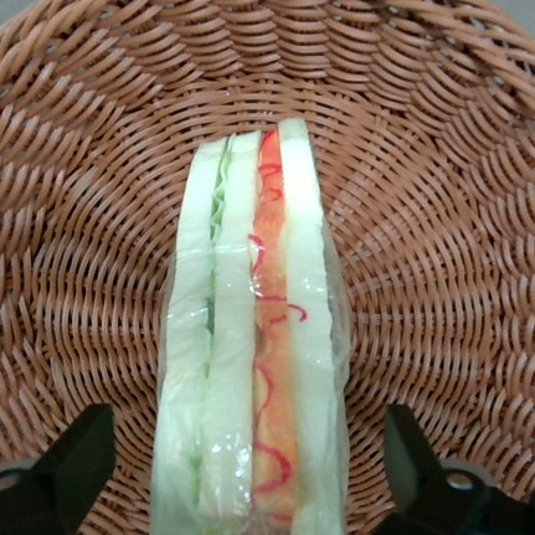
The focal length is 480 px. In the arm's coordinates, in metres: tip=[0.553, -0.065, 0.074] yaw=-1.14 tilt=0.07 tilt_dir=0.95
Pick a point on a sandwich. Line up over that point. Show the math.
Sandwich: at (256, 329)
Where the gripper would land: (253, 415)
Error right in the image ≈ 0.004 m
Error up in the image ≈ 0.035 m
Image right, in the arm's axes = (cos(yaw), sin(yaw)) = (cos(-1.14), sin(-1.14)) = (0.418, -0.909)
Image up, in the arm's axes = (-sin(yaw), cos(yaw)) = (0.909, 0.418)
Move = error right * image right + error up * image up = 0.004 * (0.418, -0.909) + 0.035 * (0.909, 0.418) = (0.033, 0.011) m
Target = tip + move = (0.553, -0.065) + (0.033, 0.011) = (0.586, -0.054) m
Length of the move = sqrt(0.033^2 + 0.011^2) = 0.035 m
Already lined up (within 0.02 m)? 0.035 >= 0.02, so no
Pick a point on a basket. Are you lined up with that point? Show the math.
Basket: at (484, 205)
Where the gripper would land: (253, 415)
Error right in the image ≈ 0.098 m
Error up in the image ≈ 0.070 m
Image right, in the arm's axes = (cos(yaw), sin(yaw)) = (cos(-1.14), sin(-1.14)) = (0.418, -0.909)
Image up, in the arm's axes = (-sin(yaw), cos(yaw)) = (0.909, 0.418)
Move = error right * image right + error up * image up = 0.098 * (0.418, -0.909) + 0.070 * (0.909, 0.418) = (0.105, -0.060) m
Target = tip + move = (0.553, -0.065) + (0.105, -0.060) = (0.658, -0.125) m
Length of the move = sqrt(0.105^2 + (-0.060)^2) = 0.121 m
Lined up (within 0.02 m)? 0.121 >= 0.02, so no
